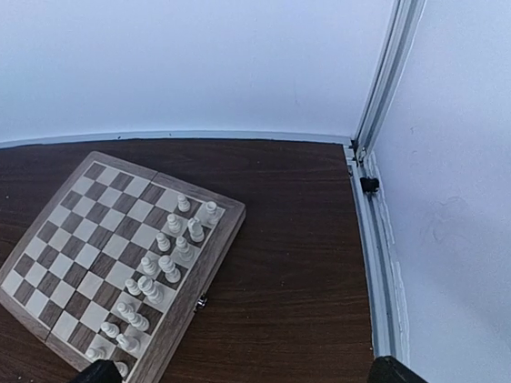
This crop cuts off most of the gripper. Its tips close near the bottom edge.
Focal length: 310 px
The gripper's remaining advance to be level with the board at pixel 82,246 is 26.8 centimetres.
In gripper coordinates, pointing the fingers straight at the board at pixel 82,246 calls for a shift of 21.6 centimetres left and 10.2 centimetres down.
